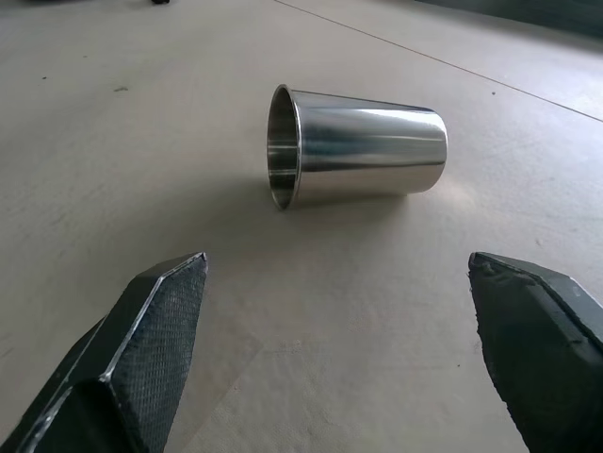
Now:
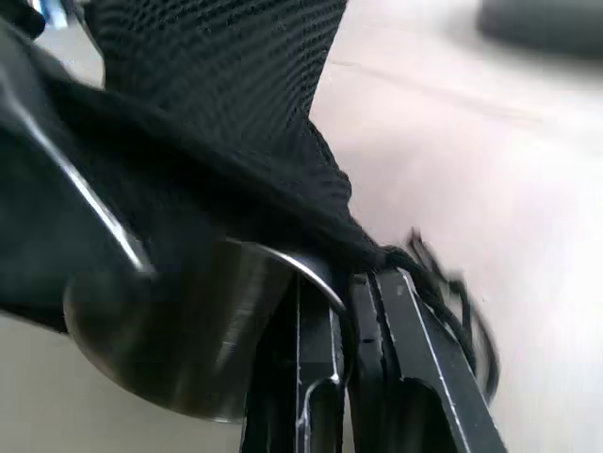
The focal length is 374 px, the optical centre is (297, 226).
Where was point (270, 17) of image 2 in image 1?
out of view
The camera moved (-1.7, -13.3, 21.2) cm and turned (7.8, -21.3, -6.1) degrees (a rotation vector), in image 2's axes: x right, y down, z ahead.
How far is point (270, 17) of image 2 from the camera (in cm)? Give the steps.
In image 1: out of view, so can't triangulate
Depth ≈ 7.8 cm
